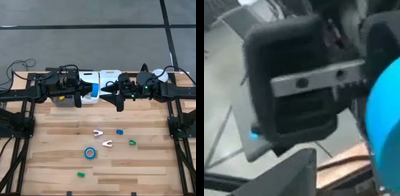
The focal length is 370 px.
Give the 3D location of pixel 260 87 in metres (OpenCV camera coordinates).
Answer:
(-0.019, -0.005, 0.186)

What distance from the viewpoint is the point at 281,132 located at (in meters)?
0.198

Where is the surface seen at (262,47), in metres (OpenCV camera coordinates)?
(-0.018, -0.024, 0.180)

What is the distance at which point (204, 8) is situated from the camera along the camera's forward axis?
15.323ft

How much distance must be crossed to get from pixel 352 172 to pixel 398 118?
612mm

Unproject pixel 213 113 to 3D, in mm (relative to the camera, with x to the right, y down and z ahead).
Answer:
(-887, 159, 4012)

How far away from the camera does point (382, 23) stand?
0.169 m

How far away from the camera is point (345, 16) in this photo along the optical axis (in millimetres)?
275

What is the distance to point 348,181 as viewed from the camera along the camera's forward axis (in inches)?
26.88

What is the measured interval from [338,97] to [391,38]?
48mm

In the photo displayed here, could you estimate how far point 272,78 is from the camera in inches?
7.42

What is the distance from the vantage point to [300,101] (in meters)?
0.200

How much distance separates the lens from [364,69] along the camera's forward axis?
0.611ft

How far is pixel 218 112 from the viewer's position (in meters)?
3.950

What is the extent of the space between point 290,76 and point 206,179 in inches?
19.37
